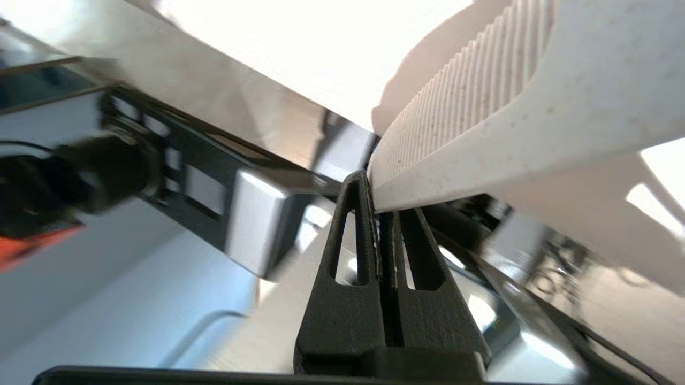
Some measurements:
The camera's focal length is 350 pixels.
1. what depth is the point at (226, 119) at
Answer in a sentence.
Seen from the camera, the point at (226, 119) lies at a depth of 1212 mm.
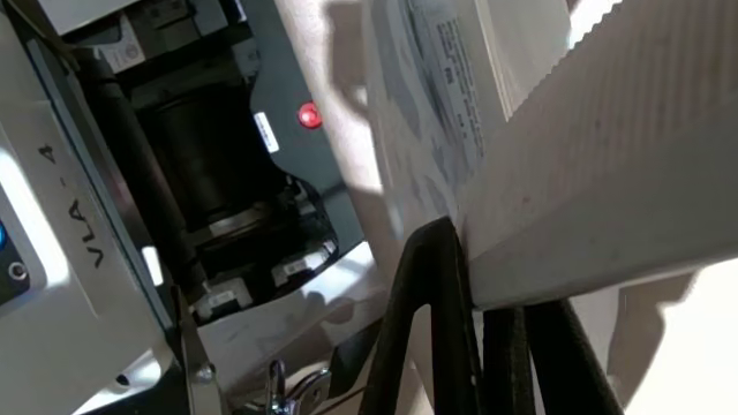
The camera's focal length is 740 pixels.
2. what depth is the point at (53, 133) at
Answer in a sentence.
Seen from the camera, the point at (53, 133) lies at a depth of 363 mm.
